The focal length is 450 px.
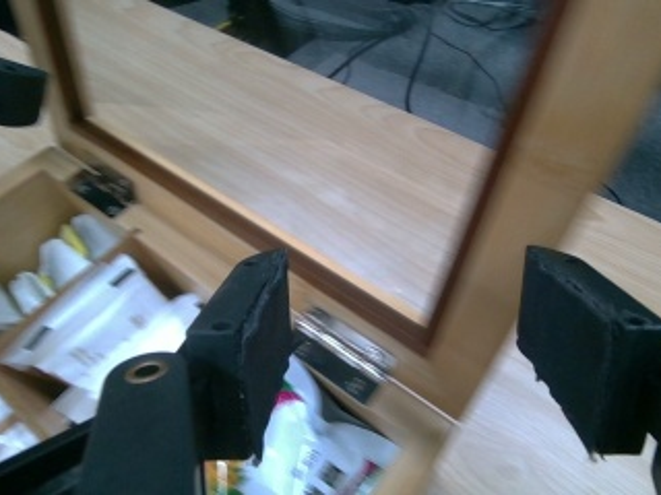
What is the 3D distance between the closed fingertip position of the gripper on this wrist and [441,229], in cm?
17.1

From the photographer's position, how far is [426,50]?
151.2 cm

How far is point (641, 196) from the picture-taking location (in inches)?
42.83

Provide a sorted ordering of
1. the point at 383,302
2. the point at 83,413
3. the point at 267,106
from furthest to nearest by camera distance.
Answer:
1. the point at 267,106
2. the point at 83,413
3. the point at 383,302

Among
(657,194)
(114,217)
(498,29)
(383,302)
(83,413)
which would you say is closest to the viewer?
(383,302)

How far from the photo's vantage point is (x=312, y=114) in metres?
0.346

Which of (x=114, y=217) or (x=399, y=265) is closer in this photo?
(x=114, y=217)

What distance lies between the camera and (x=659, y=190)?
43.05 inches

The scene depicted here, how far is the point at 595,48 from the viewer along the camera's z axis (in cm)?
7.6

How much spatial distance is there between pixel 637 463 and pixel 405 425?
13.1cm

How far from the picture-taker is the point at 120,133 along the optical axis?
0.695ft

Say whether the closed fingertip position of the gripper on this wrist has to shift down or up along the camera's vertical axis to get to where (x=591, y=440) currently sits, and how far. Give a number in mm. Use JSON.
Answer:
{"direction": "down", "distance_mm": 25}

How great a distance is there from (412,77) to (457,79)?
0.146 metres

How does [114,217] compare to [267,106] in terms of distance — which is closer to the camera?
[114,217]

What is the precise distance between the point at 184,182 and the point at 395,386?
0.116 meters

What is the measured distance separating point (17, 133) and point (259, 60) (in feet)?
0.633

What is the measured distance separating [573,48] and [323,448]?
0.446ft

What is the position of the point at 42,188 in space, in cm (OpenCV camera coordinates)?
(-13.8, -2.8, 22.8)

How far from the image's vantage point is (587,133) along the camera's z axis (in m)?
0.083

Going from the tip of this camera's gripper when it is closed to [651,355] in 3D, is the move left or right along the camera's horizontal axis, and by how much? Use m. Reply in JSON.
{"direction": "right", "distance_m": 0.029}

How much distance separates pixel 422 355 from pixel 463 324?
0.068ft

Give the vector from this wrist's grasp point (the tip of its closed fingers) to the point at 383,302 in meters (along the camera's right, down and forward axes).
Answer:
(-0.001, 0.012, 0.037)

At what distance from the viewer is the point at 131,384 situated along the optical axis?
0.064 metres

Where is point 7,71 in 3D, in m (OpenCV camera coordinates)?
(-0.108, -0.059, 0.160)

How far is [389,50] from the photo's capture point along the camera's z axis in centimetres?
152.8

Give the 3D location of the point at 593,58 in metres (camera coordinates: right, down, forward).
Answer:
(0.048, -0.034, 0.077)

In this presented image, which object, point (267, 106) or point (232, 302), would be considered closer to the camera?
point (232, 302)
